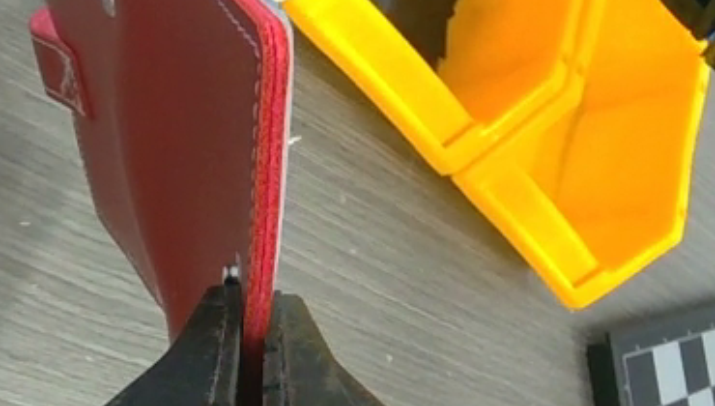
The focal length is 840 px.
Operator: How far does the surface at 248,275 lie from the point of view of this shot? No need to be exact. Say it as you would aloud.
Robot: five inches
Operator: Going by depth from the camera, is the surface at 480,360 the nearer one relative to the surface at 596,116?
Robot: yes
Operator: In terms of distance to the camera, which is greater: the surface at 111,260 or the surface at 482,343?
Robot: the surface at 482,343
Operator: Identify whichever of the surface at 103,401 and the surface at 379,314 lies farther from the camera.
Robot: the surface at 379,314
